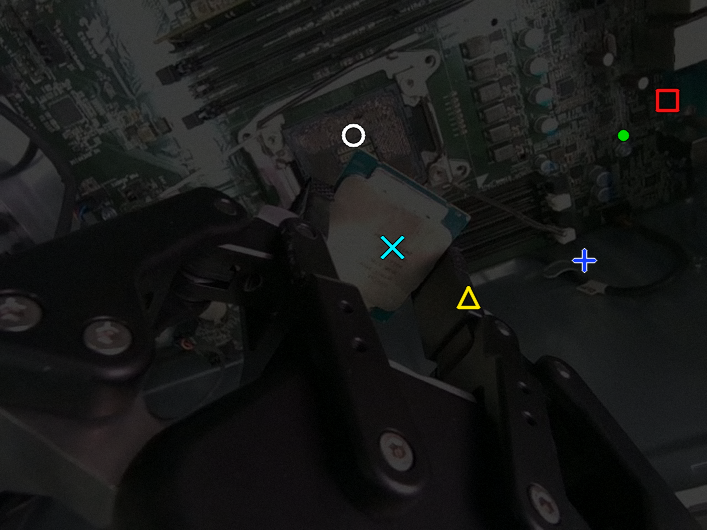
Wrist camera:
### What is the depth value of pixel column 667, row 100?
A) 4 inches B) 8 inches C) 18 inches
B) 8 inches

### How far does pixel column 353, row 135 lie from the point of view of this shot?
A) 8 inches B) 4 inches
A) 8 inches

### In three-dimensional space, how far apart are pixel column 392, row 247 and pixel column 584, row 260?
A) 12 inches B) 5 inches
B) 5 inches

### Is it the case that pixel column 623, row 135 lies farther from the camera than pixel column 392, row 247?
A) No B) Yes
B) Yes

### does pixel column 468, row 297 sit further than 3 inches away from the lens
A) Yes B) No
A) Yes

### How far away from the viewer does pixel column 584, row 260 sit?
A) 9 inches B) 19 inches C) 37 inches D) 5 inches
A) 9 inches

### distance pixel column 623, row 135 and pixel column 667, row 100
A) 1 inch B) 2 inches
A) 1 inch

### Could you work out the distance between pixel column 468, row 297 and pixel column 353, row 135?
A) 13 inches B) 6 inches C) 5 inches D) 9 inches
C) 5 inches

